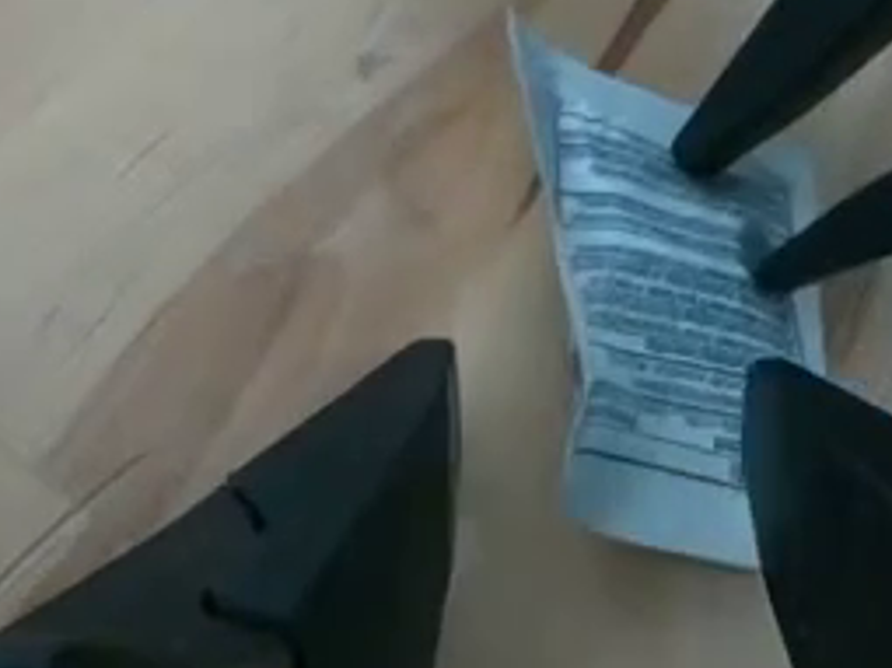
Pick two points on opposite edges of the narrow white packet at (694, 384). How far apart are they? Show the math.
True size: about 5.4 cm
Edge pixels: (660, 96), (715, 561)
Size in the image = sqrt((715 - 660)^2 + (561 - 96)^2) = 468 px
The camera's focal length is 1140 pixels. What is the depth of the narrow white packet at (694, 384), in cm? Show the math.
Distance from the camera = focal length * true size / size in the image = 1140 * 5.4 / 468 = 13.2 cm
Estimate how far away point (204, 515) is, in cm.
7.2
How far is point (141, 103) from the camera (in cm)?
10.8
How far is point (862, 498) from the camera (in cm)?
7.9
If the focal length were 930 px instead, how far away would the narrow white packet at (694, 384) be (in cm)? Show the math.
Distance from the camera = focal length * true size / size in the image = 930 * 5.4 / 468 = 10.7 cm
